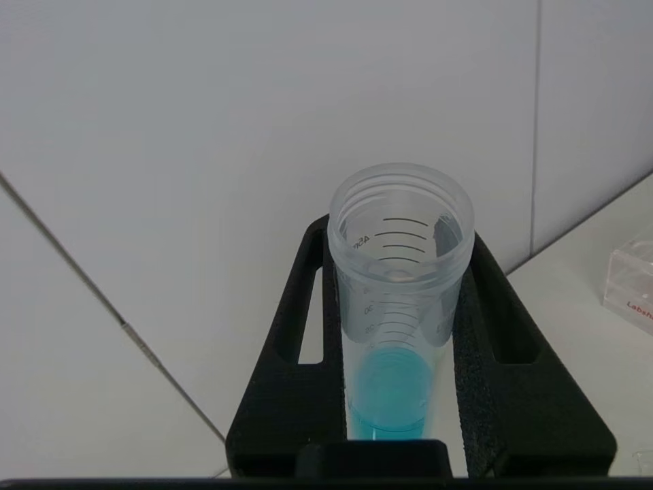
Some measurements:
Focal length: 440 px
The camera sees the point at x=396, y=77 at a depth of 0.322 m.
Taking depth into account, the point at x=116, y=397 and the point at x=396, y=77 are 0.307 m apart.
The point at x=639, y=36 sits 0.432 m from the camera.
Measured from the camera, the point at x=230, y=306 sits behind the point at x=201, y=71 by 0.078 m.
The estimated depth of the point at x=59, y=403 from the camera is 0.299 m.
